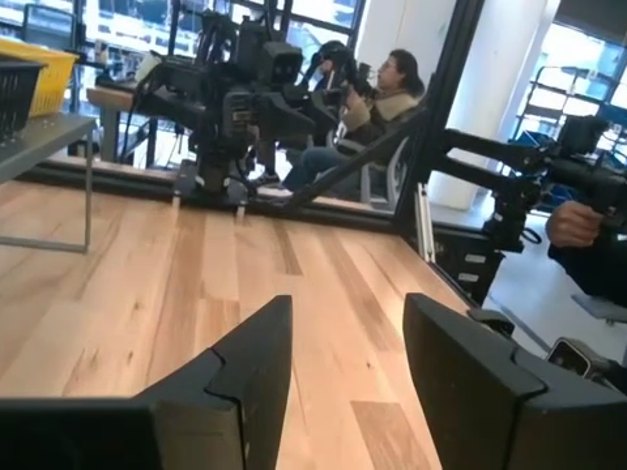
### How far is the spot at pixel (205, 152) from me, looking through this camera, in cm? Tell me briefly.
The spot at pixel (205, 152) sits about 68.5 cm away.

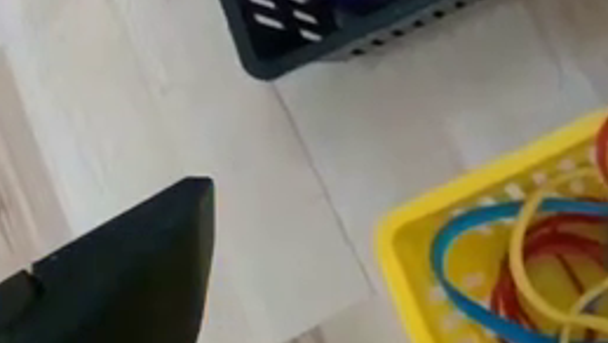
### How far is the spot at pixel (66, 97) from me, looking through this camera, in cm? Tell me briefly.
The spot at pixel (66, 97) sits about 29.1 cm away.

